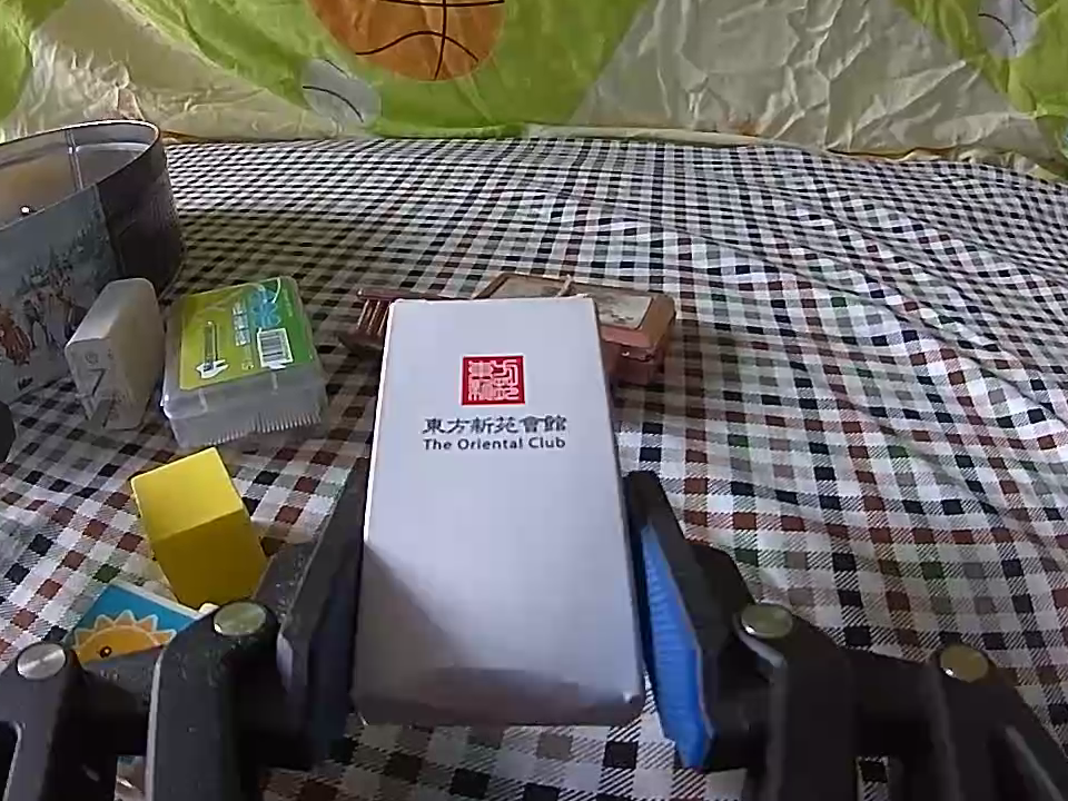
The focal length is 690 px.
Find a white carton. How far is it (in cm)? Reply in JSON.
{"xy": [498, 613], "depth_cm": 9.0}
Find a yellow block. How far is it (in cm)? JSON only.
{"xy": [196, 517], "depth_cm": 13.9}
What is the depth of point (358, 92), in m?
0.523
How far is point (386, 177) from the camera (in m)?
0.454
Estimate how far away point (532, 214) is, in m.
0.381
